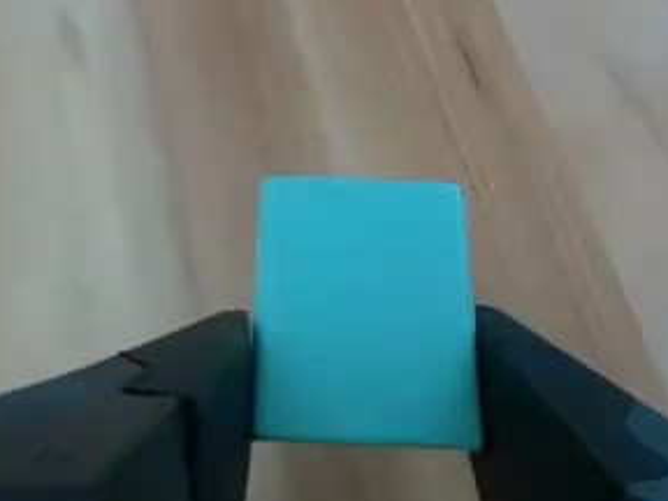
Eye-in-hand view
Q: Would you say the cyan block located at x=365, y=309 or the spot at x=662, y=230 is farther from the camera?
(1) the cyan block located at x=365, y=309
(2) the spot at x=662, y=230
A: (2)
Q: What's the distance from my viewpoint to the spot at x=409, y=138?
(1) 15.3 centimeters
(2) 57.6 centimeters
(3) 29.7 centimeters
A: (1)
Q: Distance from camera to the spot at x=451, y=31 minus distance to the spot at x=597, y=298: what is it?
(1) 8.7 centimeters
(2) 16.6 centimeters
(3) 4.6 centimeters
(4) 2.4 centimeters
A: (4)
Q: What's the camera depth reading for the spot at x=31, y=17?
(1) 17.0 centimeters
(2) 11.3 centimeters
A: (1)
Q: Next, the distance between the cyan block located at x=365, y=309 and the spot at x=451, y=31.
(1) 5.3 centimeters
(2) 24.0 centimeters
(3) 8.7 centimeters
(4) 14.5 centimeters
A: (3)
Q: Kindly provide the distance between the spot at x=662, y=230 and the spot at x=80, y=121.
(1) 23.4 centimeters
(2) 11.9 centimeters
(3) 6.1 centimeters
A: (2)
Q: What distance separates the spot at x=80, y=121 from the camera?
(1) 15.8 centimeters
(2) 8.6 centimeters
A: (1)
